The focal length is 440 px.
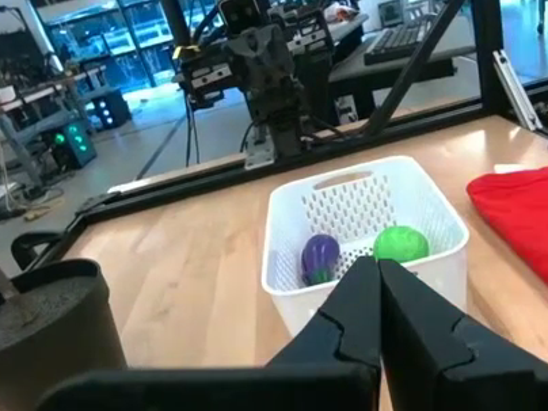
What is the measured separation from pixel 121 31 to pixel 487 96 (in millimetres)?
4845

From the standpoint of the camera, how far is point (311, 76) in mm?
1010

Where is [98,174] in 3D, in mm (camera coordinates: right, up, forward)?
(-1599, 290, 4348)

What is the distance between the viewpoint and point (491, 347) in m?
0.059

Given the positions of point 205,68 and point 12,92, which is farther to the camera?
point 12,92

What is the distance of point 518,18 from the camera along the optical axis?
4.121 metres

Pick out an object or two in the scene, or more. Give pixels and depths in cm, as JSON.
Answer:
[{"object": "tupperware", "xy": [361, 229], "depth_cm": 46.7}]

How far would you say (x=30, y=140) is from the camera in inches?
166.87

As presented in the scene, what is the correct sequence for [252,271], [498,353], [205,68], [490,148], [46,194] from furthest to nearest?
[46,194]
[490,148]
[205,68]
[252,271]
[498,353]

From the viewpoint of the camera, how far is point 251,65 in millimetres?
502

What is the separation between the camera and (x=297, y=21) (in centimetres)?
52.8

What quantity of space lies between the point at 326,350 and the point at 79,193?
168.20 inches

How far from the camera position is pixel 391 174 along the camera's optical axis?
17.45 inches

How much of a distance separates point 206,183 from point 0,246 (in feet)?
10.736

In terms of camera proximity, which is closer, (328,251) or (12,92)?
(328,251)

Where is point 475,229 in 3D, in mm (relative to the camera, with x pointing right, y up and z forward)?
(207, -25, 426)

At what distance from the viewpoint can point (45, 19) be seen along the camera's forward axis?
4.693 meters

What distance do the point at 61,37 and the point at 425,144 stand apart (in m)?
4.973
